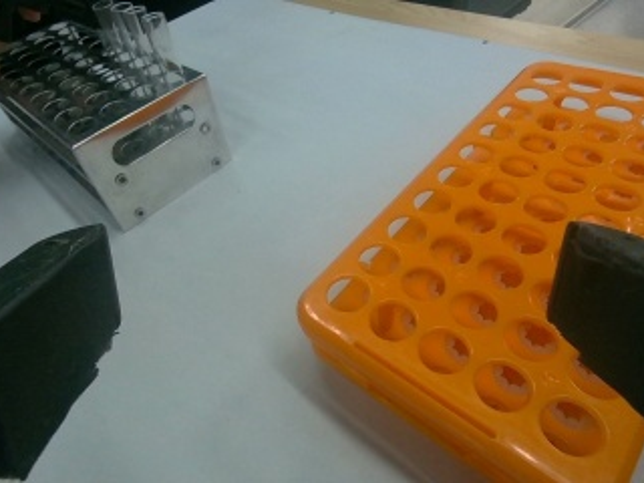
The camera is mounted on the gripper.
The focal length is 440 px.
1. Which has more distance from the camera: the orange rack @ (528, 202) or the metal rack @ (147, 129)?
metal rack
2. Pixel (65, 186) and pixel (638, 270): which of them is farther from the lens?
pixel (65, 186)
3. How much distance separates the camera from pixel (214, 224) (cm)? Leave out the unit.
29.9
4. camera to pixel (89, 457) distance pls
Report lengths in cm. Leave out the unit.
20.0
